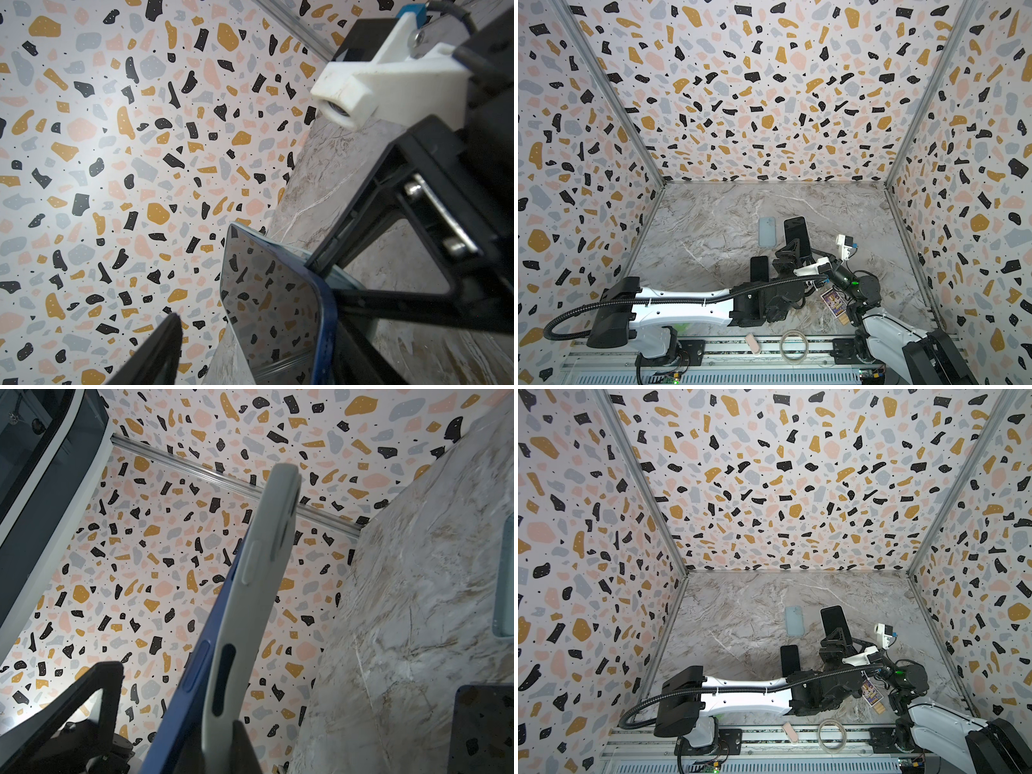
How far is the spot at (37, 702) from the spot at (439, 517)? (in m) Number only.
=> 1.114
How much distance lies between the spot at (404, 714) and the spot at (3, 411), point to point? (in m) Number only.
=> 2.817
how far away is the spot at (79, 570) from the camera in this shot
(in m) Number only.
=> 0.834
